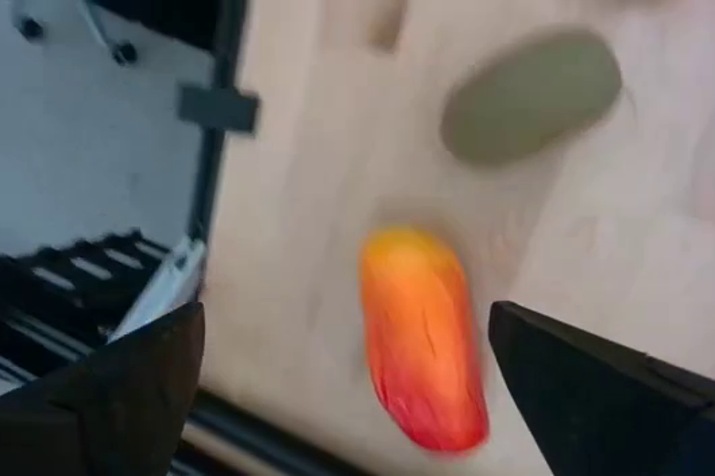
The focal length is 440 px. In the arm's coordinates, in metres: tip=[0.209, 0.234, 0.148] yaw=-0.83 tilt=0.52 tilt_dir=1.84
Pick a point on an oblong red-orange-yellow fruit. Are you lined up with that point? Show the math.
Oblong red-orange-yellow fruit: pixel (420, 345)
Going straight down, the gripper lands at: (427, 259)
Gap right in the picture ~ 0.001 m
Gap up in the picture ~ -0.037 m
Picture right, in the arm's axes = (cos(yaw), sin(yaw)) = (cos(-0.83), sin(-0.83)) = (0.675, -0.738)
Picture up, in the arm's axes = (-sin(yaw), cos(yaw)) = (0.738, 0.675)
Move = gap right * picture right + gap up * picture up = 0.001 * (0.675, -0.738) + (-0.037) * (0.738, 0.675) = (-0.027, -0.026) m
Goal = tip + move = (0.209, 0.234) + (-0.027, -0.026) = (0.182, 0.208) m
Length of the move = sqrt((-0.027)**2 + (-0.026)**2) = 0.037 m
Lined up (within 0.02 m)? 0.037 >= 0.02, so no
